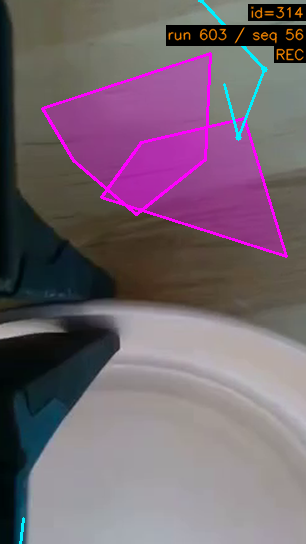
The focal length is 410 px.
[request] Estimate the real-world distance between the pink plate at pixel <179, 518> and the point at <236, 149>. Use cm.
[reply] 10.9 cm
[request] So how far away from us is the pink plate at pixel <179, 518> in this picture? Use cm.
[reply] 12.1 cm
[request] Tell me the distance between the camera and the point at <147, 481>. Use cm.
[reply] 11.9 cm
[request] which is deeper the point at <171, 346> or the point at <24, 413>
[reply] the point at <171, 346>
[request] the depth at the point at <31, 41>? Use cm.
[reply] 10.3 cm
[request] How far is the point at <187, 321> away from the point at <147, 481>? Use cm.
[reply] 5.4 cm
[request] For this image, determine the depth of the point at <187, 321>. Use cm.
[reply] 10.0 cm
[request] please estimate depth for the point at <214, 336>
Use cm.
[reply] 10.2 cm
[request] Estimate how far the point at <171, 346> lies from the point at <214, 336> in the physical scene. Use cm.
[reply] 1.2 cm
